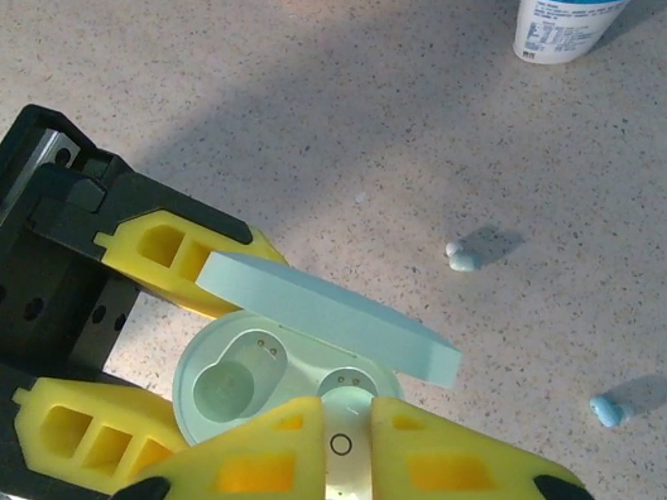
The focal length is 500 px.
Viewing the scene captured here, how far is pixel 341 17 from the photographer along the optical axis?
447 millimetres

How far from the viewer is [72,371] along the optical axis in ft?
0.500

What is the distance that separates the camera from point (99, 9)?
488 mm

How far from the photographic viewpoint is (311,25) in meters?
0.449

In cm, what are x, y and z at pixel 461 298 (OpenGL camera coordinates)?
(9.6, -3.6, -36.8)

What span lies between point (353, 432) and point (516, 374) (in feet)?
0.921

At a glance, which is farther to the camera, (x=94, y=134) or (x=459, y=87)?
(x=94, y=134)

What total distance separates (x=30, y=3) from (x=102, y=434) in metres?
0.547

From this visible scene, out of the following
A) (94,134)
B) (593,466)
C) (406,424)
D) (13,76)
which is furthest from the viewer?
(13,76)

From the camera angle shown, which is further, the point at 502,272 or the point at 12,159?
the point at 502,272

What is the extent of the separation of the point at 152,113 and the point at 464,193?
285 mm

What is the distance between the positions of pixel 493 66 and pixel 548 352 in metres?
0.239

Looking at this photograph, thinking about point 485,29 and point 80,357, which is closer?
point 80,357

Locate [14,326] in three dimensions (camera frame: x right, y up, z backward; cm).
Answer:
(-8.6, -2.1, -13.4)

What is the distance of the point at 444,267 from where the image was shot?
1.235 ft

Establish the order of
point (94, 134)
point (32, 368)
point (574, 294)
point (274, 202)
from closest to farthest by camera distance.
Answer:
point (32, 368), point (574, 294), point (274, 202), point (94, 134)

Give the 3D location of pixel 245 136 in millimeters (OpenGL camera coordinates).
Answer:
(-76, 98, -428)

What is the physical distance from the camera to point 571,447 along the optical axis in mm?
332

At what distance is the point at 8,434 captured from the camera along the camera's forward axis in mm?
116

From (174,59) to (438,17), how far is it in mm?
245

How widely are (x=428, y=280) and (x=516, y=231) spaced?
0.077 m

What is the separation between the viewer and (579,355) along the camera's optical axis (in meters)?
0.347

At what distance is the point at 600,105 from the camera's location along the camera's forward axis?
1.285 ft
